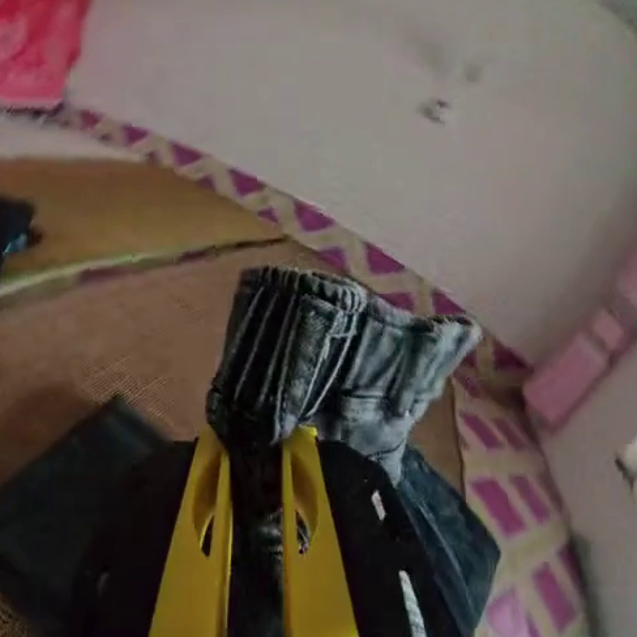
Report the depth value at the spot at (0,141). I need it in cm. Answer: 143.8
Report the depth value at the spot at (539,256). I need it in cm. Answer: 197.0
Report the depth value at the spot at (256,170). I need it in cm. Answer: 221.2
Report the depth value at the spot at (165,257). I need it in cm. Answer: 105.1
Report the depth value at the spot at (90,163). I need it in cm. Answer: 163.2
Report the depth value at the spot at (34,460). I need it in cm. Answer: 33.3
